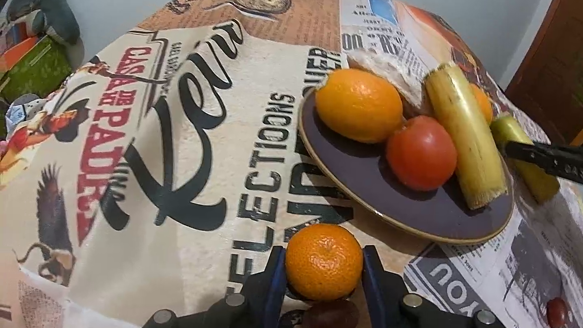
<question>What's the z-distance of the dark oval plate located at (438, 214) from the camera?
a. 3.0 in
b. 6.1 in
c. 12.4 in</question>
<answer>b. 6.1 in</answer>
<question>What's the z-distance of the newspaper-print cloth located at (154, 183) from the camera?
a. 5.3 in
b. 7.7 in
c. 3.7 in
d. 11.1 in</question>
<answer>a. 5.3 in</answer>
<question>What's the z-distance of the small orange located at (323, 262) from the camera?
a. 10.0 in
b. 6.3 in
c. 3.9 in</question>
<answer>c. 3.9 in</answer>
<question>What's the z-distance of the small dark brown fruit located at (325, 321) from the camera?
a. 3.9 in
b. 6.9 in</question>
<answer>a. 3.9 in</answer>
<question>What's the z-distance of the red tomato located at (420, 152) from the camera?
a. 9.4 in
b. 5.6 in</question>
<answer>b. 5.6 in</answer>
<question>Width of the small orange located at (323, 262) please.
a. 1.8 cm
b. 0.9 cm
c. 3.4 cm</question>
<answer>c. 3.4 cm</answer>
